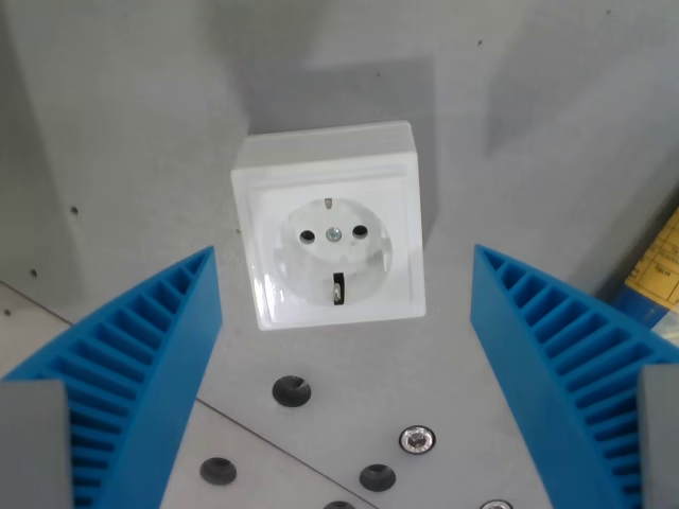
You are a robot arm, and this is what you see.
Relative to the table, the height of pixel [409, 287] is five centimetres.
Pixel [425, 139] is zero centimetres above the table.
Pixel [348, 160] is five centimetres above the table.
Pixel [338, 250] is three centimetres above the table.
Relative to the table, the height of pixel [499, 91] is zero centimetres.
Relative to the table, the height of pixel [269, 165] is four centimetres.
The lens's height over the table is twenty-five centimetres.
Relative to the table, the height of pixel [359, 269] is four centimetres.
